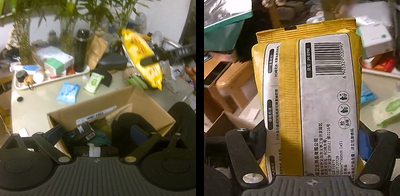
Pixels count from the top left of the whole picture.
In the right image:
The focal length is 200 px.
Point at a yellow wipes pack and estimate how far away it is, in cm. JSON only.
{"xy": [309, 102], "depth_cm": 11.4}
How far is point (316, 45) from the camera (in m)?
0.122
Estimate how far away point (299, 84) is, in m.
0.117
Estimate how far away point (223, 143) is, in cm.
8.3
